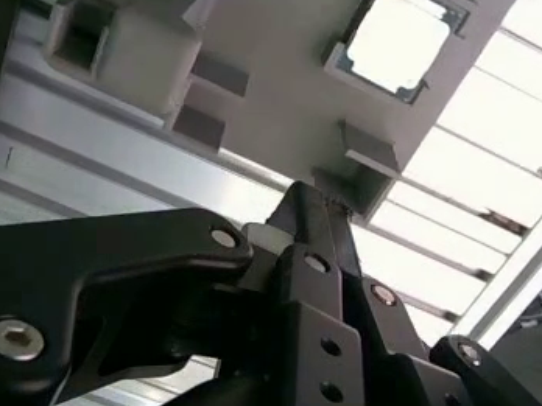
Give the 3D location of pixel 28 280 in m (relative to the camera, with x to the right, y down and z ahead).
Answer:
(-0.032, 0.010, 0.080)

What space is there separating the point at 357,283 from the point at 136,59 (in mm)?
124

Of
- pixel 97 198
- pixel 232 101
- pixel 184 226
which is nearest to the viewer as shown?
pixel 184 226

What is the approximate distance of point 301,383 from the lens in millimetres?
79

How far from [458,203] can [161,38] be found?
249mm

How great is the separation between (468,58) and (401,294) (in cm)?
16.7

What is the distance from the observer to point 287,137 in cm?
36.9

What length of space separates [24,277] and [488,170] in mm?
346

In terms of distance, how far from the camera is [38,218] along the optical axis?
409mm

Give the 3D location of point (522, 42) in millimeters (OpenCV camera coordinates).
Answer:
(139, -88, 347)

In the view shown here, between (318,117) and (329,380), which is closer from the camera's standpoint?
(329,380)

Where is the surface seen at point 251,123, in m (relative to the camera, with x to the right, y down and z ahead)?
(-0.011, -0.046, 0.366)

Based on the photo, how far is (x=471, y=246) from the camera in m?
0.407

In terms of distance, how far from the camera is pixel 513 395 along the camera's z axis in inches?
4.22

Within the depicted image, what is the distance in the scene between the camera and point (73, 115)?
37.5 cm

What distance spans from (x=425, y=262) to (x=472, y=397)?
1.030ft

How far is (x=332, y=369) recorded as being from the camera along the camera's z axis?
86 millimetres

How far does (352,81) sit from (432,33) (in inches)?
1.85

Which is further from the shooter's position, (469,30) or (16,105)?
(16,105)

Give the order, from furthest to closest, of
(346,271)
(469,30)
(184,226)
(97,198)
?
(97,198) → (469,30) → (346,271) → (184,226)

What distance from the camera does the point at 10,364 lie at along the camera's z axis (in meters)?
0.066

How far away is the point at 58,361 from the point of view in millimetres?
70

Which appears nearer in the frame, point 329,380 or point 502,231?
point 329,380
